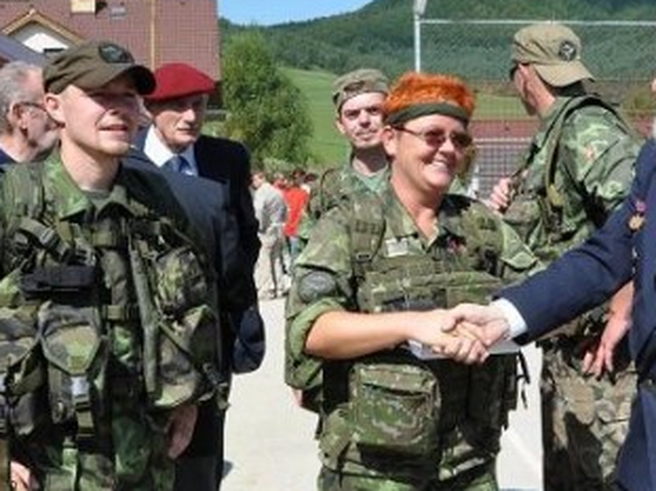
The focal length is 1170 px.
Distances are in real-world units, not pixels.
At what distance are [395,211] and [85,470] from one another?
3.42 ft

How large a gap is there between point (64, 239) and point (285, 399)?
698 cm

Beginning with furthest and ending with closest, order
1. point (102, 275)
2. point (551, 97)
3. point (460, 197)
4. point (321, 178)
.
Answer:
1. point (321, 178)
2. point (551, 97)
3. point (460, 197)
4. point (102, 275)

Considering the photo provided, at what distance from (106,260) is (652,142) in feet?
4.58

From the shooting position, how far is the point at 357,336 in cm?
286

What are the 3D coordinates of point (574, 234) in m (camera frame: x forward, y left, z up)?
(4.08, -0.86, 0.04)

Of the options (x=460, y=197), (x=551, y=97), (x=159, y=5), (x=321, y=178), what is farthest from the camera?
(x=159, y=5)

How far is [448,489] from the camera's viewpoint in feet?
10.1

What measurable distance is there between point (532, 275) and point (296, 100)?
2352 inches

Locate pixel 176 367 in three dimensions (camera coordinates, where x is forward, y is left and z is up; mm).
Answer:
(2882, 374, -302)

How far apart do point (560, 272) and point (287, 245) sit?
17218 mm

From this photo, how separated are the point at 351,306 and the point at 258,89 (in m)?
59.4

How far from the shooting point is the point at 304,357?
3.07 metres

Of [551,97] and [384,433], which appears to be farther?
[551,97]

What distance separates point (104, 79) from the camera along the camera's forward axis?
277cm

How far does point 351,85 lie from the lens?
5.31 m

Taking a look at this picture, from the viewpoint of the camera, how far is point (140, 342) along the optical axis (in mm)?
2849

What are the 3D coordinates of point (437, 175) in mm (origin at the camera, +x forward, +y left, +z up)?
(3050, -286, 181)

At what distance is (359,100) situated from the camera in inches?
200

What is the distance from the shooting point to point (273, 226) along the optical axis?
1730 cm

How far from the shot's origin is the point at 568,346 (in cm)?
400
